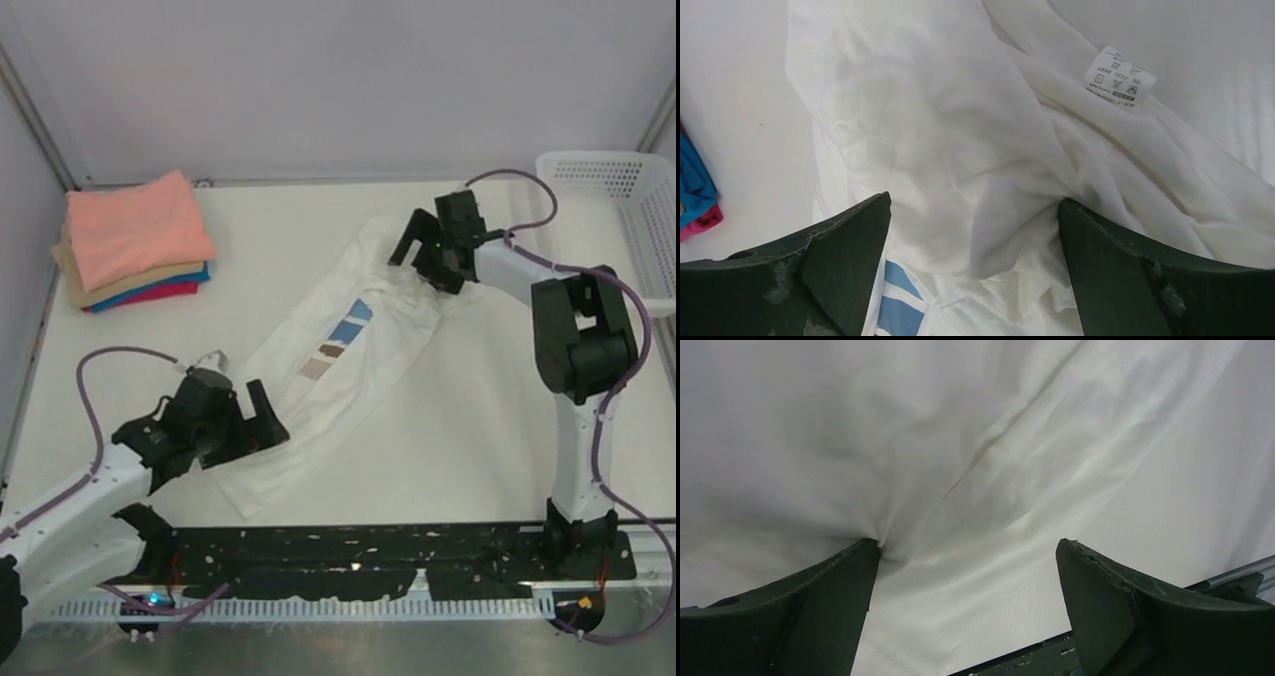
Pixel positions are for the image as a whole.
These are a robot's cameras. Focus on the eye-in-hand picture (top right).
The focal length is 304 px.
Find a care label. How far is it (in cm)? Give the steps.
Location: (1118, 76)
Edge pixels: (1092, 64), (1144, 96)
Span in pixels = √((1144 - 1092)² + (96 - 64)²) = 61 px
Real span ≈ 2.5 cm
Distance = focal length × real span / span in pixels = 304 × 2.5 / 61 = 12.5 cm
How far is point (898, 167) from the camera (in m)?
0.167
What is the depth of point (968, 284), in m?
0.163
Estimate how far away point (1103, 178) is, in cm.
12.6
